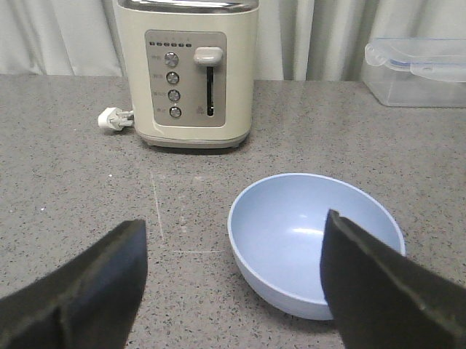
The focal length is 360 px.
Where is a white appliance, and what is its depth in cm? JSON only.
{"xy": [190, 50], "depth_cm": 36.8}
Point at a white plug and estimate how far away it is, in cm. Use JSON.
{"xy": [113, 119], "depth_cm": 47.3}
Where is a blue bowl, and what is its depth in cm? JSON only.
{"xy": [277, 216], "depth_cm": 33.7}
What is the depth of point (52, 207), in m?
0.368
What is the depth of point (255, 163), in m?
0.440
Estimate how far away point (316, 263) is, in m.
0.313
